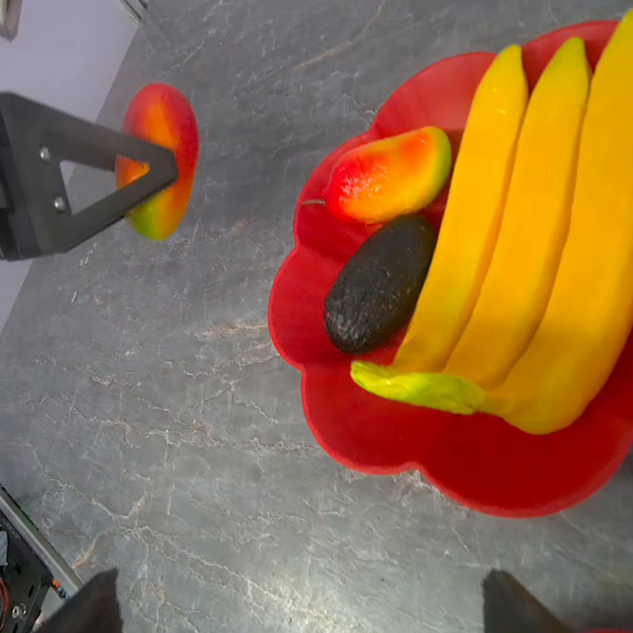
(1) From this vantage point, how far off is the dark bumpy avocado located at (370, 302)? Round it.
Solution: About 0.25 meters.
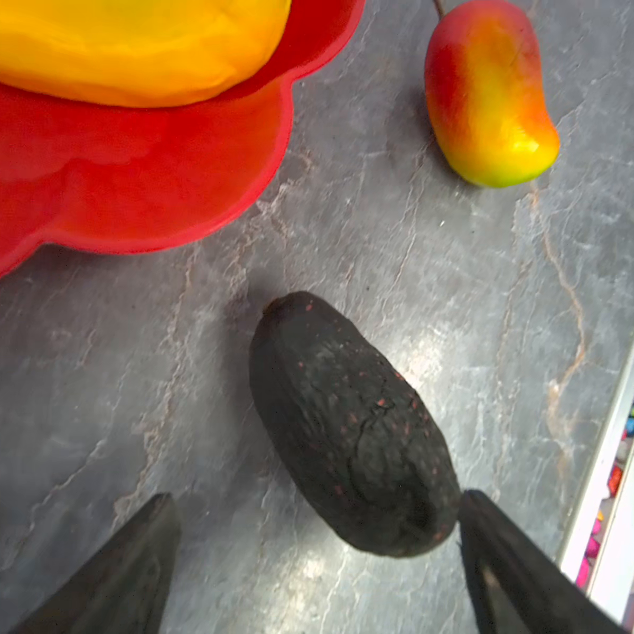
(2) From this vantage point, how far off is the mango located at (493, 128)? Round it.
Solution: About 0.15 meters.
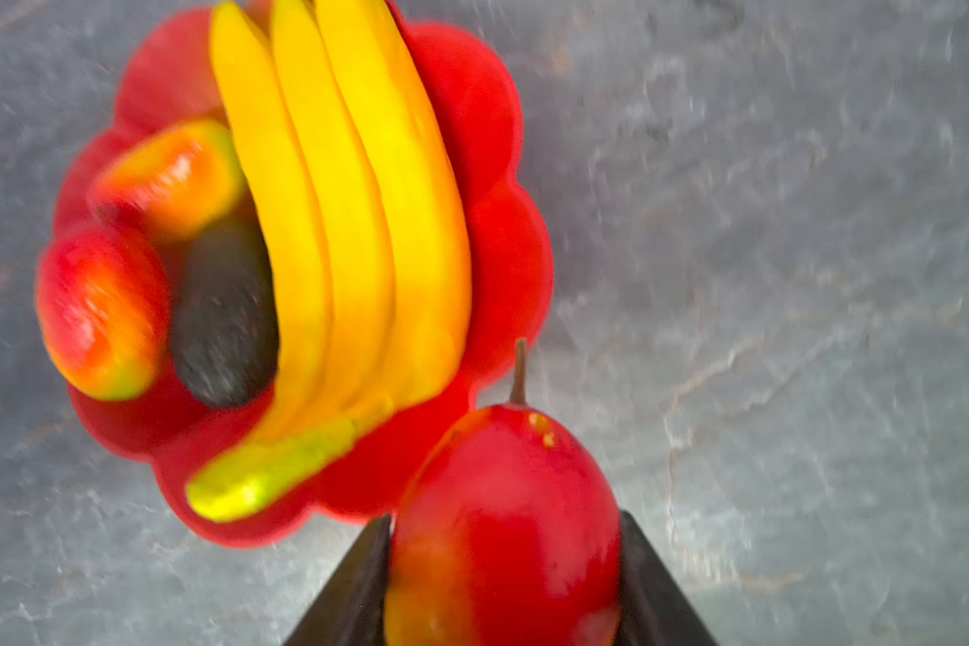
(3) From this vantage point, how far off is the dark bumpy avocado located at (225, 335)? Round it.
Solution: About 0.21 meters.
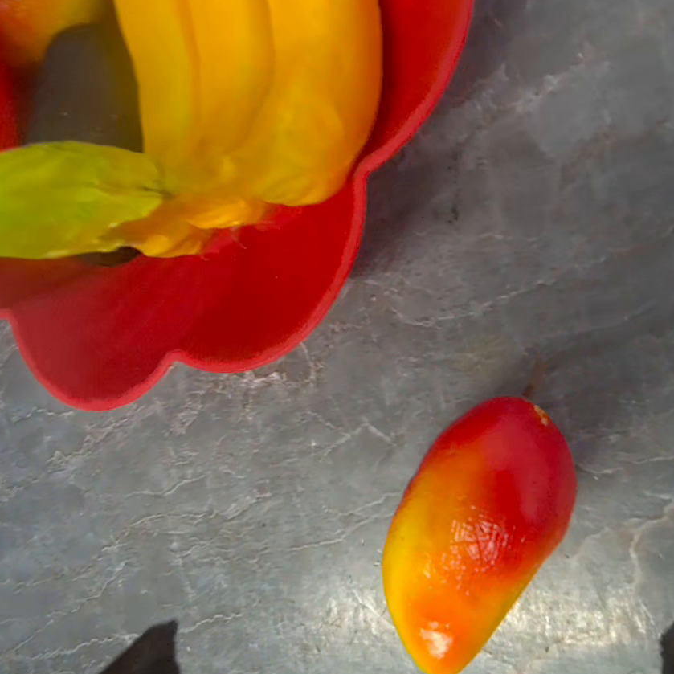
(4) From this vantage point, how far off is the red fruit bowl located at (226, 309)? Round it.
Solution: About 0.20 meters.
